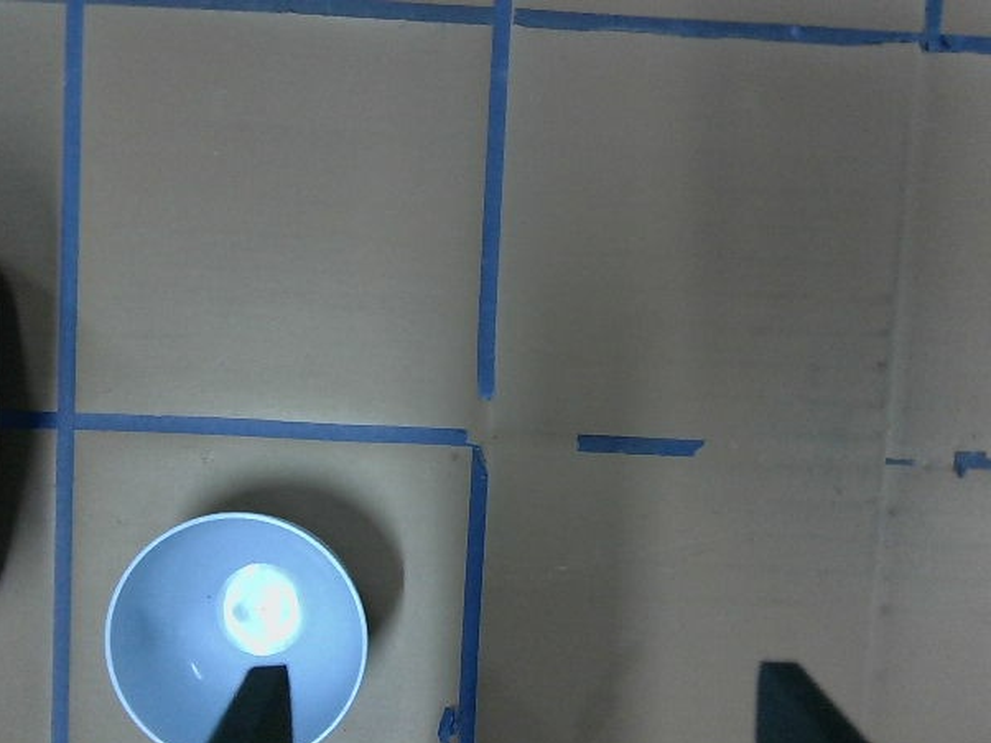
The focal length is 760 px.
Find the left/right offset of the blue bowl at (231, 593) relative to the tips of the gripper. A rough figure will do. Spell it out.
=> fifteen centimetres to the left
How far does the camera sit from the blue bowl at (231, 593)? A rough figure will do. Spell it out.
=> forty-five centimetres
